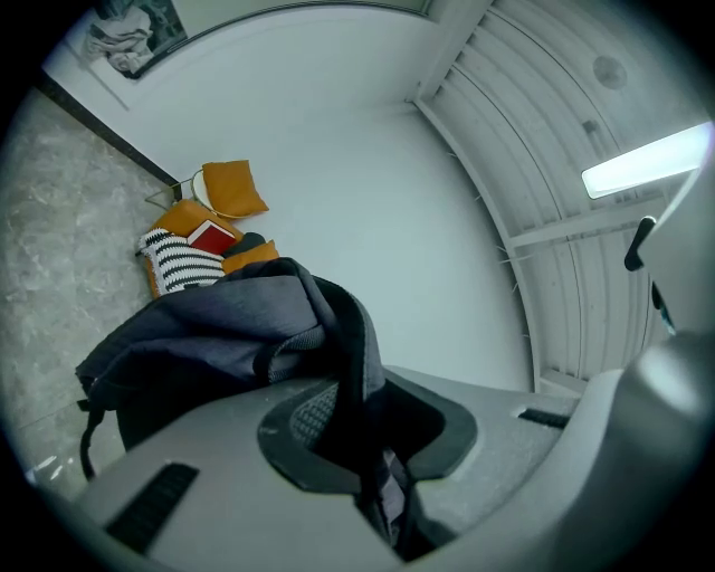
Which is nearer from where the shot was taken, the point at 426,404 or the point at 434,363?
the point at 426,404

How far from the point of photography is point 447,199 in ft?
4.89

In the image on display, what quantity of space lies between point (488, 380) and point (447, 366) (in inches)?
29.40

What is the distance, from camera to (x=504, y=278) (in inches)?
62.63

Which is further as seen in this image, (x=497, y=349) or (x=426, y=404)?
(x=497, y=349)

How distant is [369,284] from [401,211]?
28.06 inches

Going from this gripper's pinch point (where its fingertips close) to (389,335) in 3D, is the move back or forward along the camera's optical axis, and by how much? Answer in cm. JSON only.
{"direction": "forward", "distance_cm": 124.7}

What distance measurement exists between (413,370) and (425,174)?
1.89 meters

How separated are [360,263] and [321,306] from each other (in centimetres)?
124.4

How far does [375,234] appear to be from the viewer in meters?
1.36

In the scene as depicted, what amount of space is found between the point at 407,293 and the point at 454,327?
607 mm

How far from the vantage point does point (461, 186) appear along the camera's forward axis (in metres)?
1.53

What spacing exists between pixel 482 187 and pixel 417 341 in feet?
5.56

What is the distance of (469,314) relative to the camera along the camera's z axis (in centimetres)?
149.3

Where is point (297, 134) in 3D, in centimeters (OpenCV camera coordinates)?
(-59.7, -144.0, 124.6)

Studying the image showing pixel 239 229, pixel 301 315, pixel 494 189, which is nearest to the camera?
pixel 301 315

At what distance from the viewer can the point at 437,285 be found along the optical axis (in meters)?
1.44

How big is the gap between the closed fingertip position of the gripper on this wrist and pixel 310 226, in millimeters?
1343

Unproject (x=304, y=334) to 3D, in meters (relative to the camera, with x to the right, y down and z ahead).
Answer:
(-0.034, 0.031, 0.099)

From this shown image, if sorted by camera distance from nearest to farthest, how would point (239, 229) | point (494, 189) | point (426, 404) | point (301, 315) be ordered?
point (426, 404)
point (301, 315)
point (239, 229)
point (494, 189)

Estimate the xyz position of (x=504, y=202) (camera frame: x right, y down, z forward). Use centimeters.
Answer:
(155.1, -87.8, 137.7)

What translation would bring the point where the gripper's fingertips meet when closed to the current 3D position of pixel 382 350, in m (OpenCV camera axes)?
(0.181, 0.498, 1.234)

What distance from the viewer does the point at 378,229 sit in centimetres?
136.8

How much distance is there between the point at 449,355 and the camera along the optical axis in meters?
1.45

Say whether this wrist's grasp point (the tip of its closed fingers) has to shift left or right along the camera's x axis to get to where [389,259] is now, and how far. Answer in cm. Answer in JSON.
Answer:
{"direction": "right", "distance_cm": 23.5}

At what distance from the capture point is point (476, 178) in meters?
1.38
